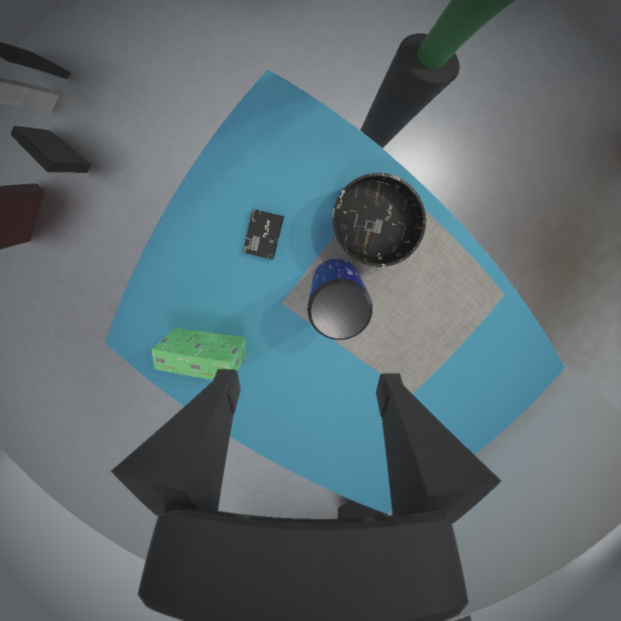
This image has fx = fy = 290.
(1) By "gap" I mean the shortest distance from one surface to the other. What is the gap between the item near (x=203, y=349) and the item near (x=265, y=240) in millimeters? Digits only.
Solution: 129
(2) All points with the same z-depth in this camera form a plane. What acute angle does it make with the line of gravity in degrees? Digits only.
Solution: 70
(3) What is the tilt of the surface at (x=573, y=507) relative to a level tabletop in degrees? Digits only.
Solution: 90
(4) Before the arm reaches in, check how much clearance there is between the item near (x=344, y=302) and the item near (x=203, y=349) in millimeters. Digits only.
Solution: 129
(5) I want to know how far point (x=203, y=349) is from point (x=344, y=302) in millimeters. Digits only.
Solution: 219
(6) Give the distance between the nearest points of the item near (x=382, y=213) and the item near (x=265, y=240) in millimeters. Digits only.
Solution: 64
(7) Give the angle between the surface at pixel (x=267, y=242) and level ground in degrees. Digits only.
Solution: 0
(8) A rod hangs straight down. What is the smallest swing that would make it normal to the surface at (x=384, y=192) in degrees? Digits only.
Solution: 0
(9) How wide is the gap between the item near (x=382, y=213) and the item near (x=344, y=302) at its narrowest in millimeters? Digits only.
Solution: 11
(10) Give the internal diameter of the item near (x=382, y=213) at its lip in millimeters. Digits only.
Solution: 106
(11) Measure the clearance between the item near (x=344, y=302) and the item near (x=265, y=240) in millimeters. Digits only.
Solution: 59
